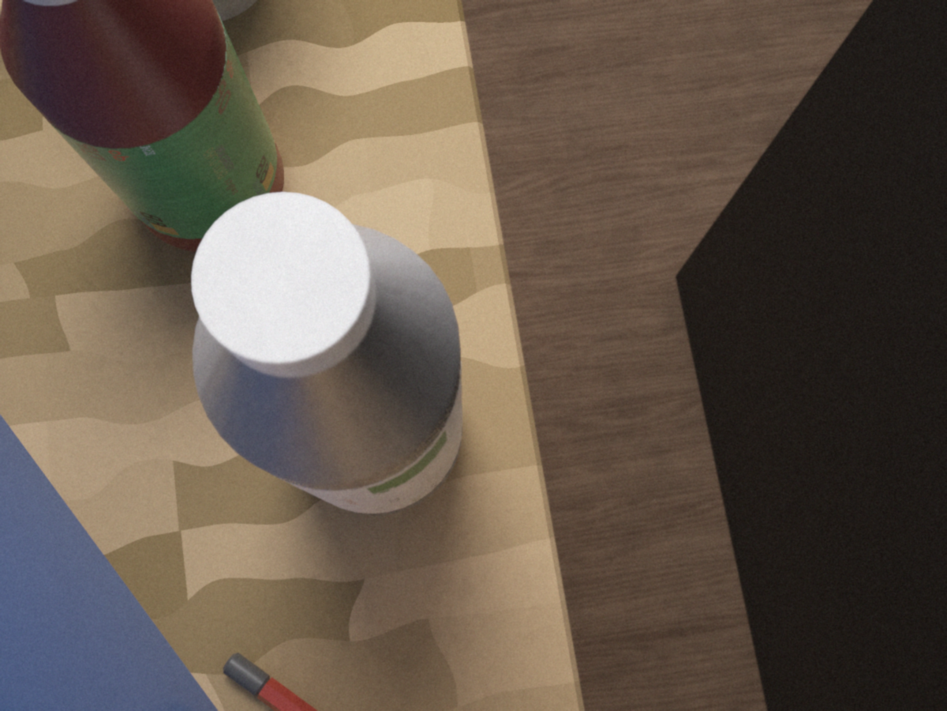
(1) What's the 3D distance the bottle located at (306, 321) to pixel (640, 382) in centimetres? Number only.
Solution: 111.8
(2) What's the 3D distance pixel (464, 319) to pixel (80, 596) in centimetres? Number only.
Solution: 15.6
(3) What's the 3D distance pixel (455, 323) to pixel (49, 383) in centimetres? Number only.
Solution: 19.7
